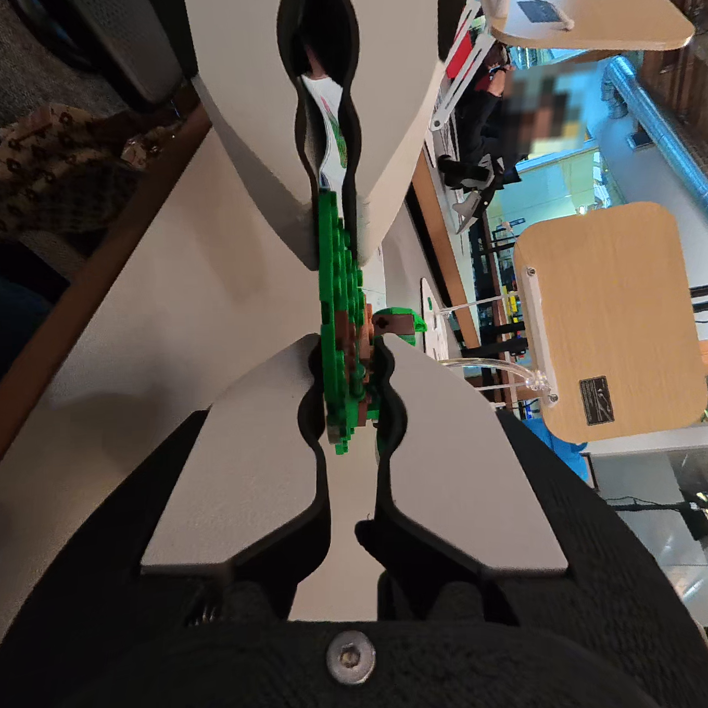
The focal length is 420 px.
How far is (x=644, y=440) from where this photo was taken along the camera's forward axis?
3.68 metres

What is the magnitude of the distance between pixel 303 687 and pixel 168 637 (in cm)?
1.8

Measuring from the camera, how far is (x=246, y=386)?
4.02 inches

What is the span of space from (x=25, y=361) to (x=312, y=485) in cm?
12.6

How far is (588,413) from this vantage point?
63.1 centimetres

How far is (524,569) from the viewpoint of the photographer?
0.204ft

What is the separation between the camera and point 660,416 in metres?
0.62

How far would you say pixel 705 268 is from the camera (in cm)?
417.4

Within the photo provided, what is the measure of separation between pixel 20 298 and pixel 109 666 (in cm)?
31.8

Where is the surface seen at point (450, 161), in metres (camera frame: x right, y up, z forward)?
(0.181, 0.362, 0.802)

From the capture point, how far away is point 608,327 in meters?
0.63

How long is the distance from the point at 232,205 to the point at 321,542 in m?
0.21

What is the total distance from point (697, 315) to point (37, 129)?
16.599ft

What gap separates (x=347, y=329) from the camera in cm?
10.9

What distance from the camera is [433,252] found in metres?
0.86

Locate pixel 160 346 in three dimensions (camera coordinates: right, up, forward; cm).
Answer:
(-8.0, 0.3, 17.3)

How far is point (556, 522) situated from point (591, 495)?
0.01 meters

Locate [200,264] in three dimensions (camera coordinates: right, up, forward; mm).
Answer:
(-74, 43, 205)
